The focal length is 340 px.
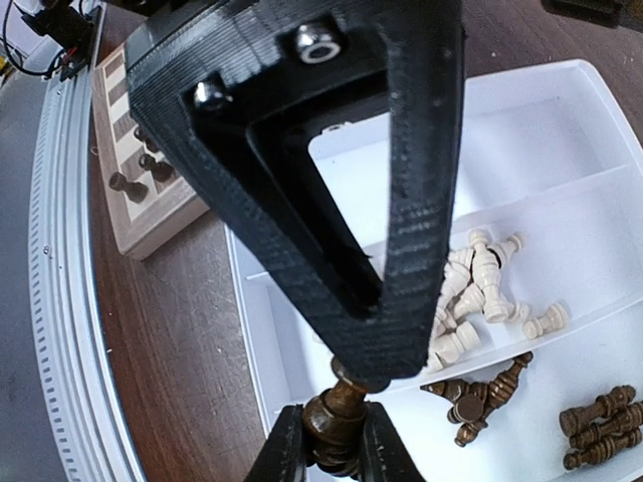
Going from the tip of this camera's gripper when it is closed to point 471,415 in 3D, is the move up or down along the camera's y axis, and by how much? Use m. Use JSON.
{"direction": "down", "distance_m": 0.039}

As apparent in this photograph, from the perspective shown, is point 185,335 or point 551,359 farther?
point 185,335

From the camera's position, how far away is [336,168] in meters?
0.235

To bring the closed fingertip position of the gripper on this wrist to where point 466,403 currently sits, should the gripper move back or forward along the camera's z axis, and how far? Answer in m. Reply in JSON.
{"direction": "forward", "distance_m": 0.064}

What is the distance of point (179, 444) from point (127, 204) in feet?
0.649

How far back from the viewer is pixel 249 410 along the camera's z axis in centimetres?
21.0

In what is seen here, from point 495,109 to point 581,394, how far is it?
204mm

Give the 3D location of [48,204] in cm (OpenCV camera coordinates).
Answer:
(-33.8, -4.1, 31.8)

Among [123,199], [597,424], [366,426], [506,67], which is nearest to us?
[366,426]

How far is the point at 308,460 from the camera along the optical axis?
0.266ft

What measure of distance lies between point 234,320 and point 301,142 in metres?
0.174

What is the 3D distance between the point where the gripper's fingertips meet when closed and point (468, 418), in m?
0.103

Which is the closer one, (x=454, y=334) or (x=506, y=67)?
(x=454, y=334)

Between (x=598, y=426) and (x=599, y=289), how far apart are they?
0.290 ft

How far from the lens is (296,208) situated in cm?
7.2

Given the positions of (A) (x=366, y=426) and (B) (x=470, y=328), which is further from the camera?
(B) (x=470, y=328)

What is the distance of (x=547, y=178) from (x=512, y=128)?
0.145 feet

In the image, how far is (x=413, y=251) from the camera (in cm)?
5.4

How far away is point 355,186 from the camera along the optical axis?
0.749ft

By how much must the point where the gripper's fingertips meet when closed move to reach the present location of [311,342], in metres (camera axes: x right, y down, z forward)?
(-0.011, 0.012, 0.117)

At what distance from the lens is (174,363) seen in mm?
231

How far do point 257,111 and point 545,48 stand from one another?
298 millimetres

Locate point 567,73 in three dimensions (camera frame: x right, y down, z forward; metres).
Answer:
(0.170, -0.116, 0.180)

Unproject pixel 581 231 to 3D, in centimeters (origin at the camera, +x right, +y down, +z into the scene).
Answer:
(16.9, -0.5, 18.2)

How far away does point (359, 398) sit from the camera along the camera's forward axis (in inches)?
3.13

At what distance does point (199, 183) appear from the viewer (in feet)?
0.199

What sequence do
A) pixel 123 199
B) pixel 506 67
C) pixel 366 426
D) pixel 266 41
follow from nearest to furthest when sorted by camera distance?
pixel 266 41 → pixel 366 426 → pixel 506 67 → pixel 123 199
